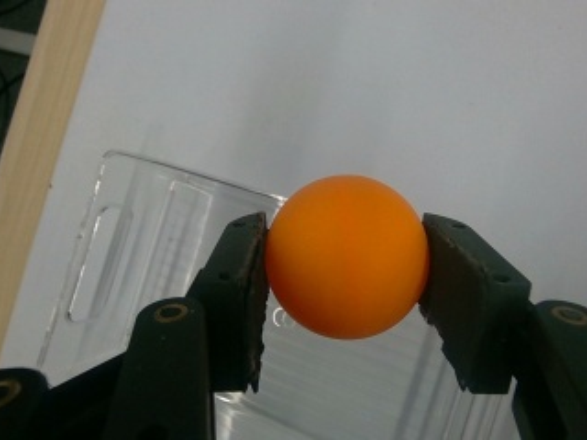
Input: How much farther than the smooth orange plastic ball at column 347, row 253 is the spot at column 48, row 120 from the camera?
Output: 34.5 cm.
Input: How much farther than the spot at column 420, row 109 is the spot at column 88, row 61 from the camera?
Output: 10.9 cm.
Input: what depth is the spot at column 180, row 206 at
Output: 33.9 cm.
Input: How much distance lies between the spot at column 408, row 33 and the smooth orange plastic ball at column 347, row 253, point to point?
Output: 26.6 cm.
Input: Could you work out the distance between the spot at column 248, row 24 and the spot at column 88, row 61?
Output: 17.0 cm.
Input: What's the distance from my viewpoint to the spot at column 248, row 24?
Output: 33.4 cm.
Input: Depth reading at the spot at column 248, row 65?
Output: 33.1 cm.
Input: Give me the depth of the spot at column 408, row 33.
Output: 28.9 cm.
